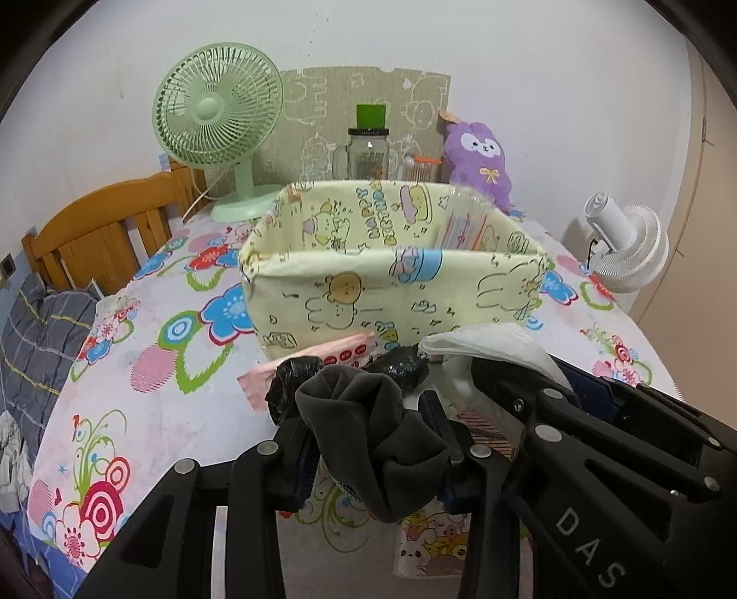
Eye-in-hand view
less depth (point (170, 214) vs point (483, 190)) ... point (483, 190)
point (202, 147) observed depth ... 31.1 cm
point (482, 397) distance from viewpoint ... 10.4 cm
